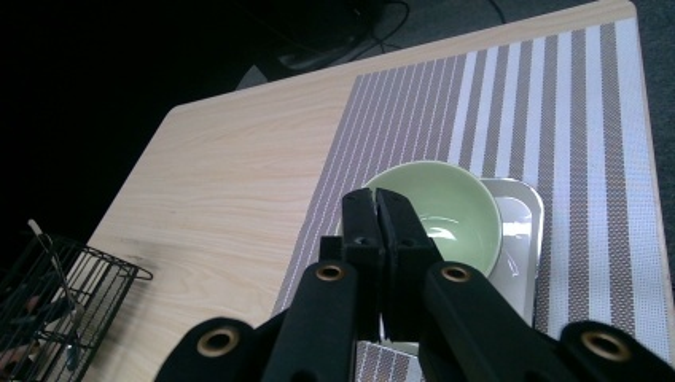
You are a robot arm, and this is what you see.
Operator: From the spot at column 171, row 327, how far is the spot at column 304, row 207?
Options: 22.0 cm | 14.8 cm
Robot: 22.0 cm
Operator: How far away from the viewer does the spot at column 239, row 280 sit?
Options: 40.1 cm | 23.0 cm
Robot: 40.1 cm
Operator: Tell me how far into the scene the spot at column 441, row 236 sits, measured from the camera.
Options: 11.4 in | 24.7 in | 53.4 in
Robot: 11.4 in
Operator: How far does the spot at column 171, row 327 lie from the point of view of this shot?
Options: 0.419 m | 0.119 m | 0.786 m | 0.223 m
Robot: 0.419 m
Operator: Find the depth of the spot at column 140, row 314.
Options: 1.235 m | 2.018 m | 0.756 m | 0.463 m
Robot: 0.463 m
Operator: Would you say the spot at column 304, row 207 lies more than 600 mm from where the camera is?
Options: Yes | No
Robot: No
